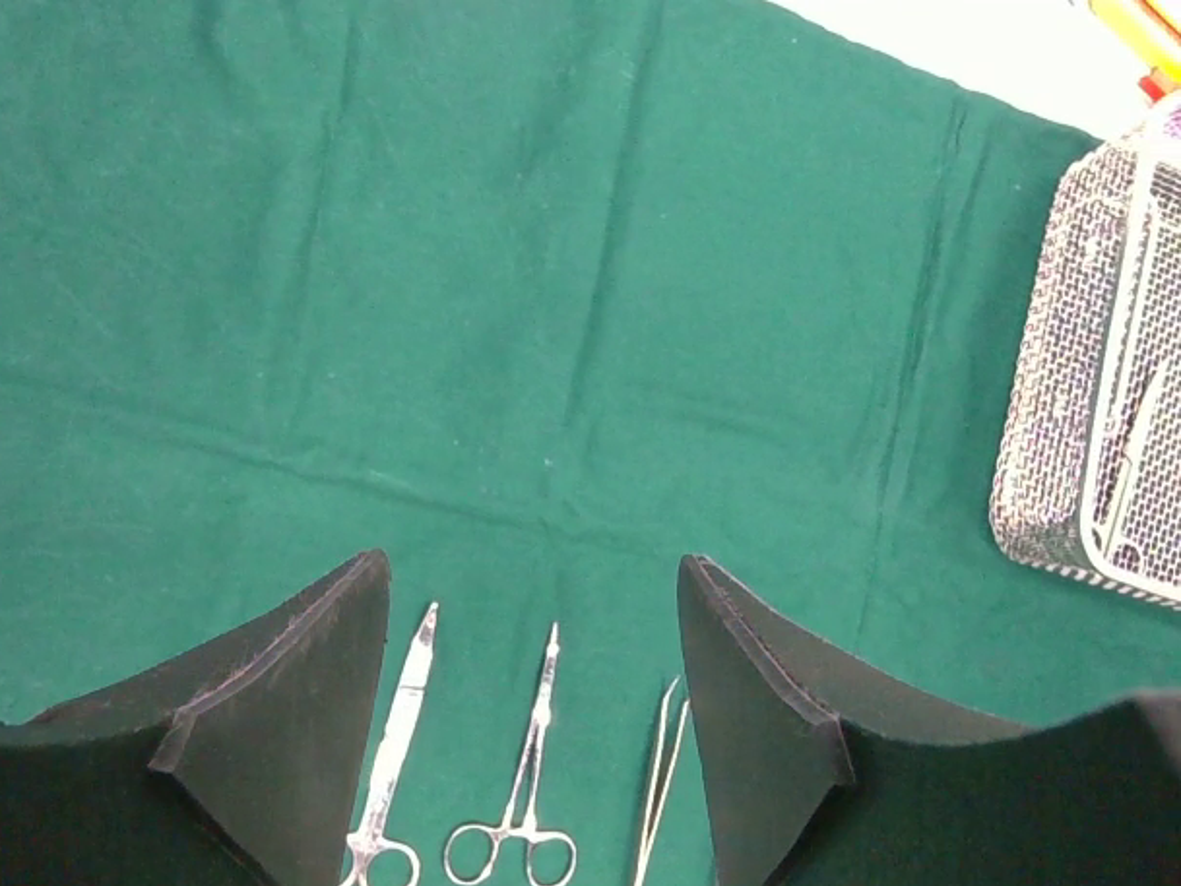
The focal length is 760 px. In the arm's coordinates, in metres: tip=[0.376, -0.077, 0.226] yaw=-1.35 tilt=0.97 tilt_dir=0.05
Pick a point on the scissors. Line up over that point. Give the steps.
Scissors: pixel (528, 832)
Where the gripper would land: (445, 549)
Gap right in the picture ≈ 0.040 m
Gap up in the picture ≈ -0.133 m
Picture right, in the arm's axes = (cos(yaw), sin(yaw)) = (cos(-1.35), sin(-1.35)) = (0.219, -0.976)
Picture up, in the arm's axes = (-sin(yaw), cos(yaw)) = (0.976, 0.219)
Move = gap right × picture right + gap up × picture up = 0.040 × (0.219, -0.976) + (-0.133) × (0.976, 0.219) = (-0.121, -0.068) m
Target = tip + move = (0.376, -0.077) + (-0.121, -0.068) = (0.255, -0.145) m
Length of the move = √((-0.121)² + (-0.068)²) = 0.139 m
Lined up before the move (within 0.02 m)? 0.139 ≥ 0.02, so no
